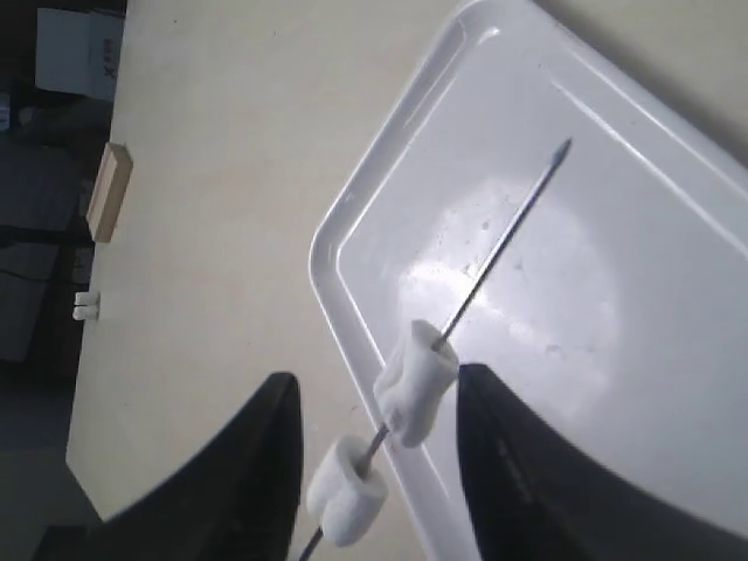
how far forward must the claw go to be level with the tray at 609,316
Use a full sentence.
For the fingertips to be even with the tray at 609,316, the arm must advance 0.084 m.
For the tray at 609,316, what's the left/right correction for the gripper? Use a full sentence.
With respect to the gripper tips, the lateral displacement of the tray at 609,316 is 0.084 m to the right.
